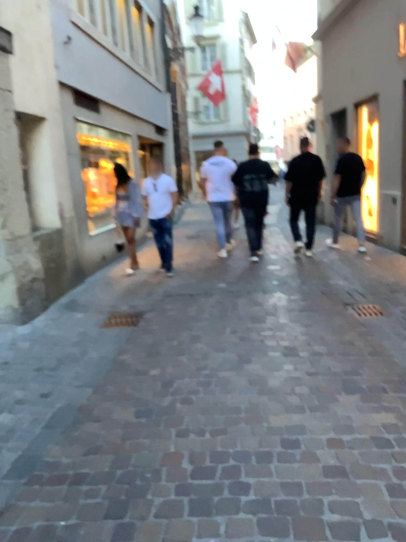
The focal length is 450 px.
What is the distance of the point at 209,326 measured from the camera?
4012 millimetres

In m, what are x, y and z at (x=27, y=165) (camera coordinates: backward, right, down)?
(-4.57, -1.75, -1.00)

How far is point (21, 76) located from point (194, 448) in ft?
12.7

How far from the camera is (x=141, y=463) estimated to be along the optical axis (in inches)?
85.3

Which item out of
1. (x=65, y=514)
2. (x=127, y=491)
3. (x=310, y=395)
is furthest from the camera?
(x=310, y=395)

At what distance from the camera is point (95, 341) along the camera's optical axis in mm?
3930

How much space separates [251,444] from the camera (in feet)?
7.38

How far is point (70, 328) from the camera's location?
427 centimetres

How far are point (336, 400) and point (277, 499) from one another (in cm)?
96

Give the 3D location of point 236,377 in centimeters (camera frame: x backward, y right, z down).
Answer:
(-303, 23, 74)

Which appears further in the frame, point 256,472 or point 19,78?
point 19,78

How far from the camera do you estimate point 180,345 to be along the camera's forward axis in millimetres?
3650

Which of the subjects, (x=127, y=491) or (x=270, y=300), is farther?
(x=270, y=300)

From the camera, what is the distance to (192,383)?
2967mm

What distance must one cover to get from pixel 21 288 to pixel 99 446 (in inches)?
104

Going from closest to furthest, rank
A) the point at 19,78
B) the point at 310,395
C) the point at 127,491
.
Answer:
the point at 127,491 < the point at 310,395 < the point at 19,78

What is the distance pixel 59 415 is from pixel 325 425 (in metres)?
1.55

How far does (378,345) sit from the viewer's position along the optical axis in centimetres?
367

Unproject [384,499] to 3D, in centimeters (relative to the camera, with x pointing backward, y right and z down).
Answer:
(-184, 74, 95)

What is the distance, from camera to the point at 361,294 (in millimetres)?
4527

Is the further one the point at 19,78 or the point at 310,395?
the point at 19,78

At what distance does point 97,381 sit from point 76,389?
16 cm

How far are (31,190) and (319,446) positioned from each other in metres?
3.78
